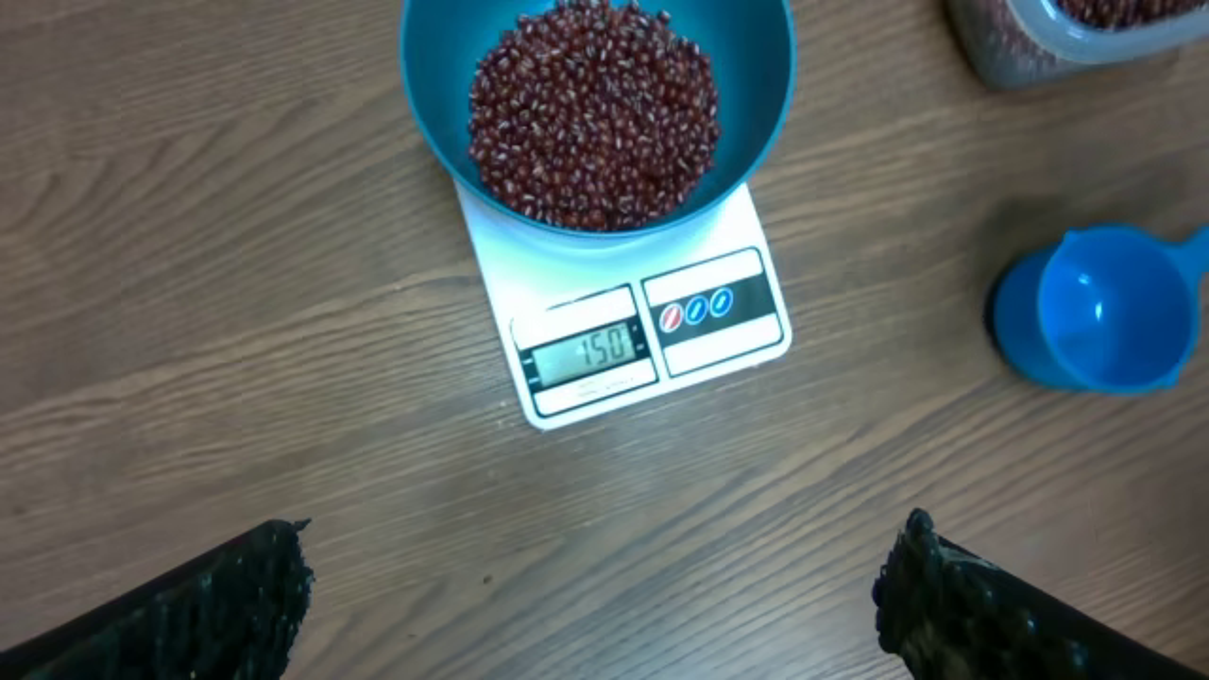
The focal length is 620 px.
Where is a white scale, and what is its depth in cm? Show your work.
Location: (639, 314)
Opposite edges: (494, 311), (763, 233)
Span in the image = sqrt((763 - 494)^2 + (311 - 233)^2) = 280 px
Real span: about 15.3 cm
Depth = focal length * real span / span in the image = 620 * 15.3 / 280 = 33.9 cm
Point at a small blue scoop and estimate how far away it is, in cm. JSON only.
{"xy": [1098, 303], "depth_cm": 35.9}
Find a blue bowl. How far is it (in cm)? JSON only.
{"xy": [741, 29], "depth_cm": 29.7}
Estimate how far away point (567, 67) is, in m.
0.307
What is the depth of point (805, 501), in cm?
34.7
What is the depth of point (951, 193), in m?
0.371
